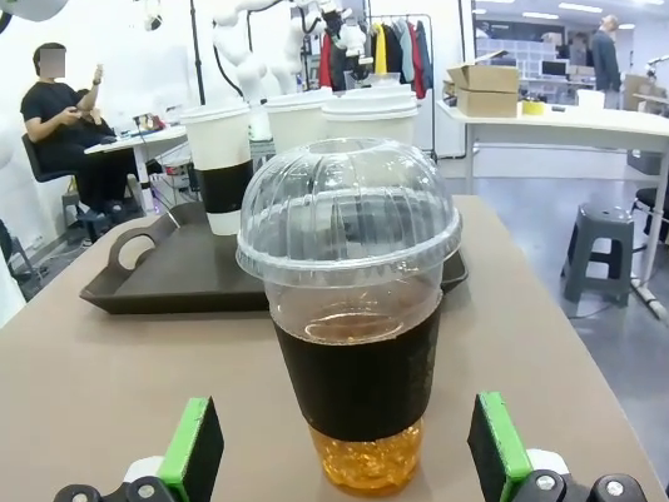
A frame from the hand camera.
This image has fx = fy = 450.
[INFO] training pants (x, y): no training pants visible
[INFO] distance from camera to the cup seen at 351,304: 0.16 metres
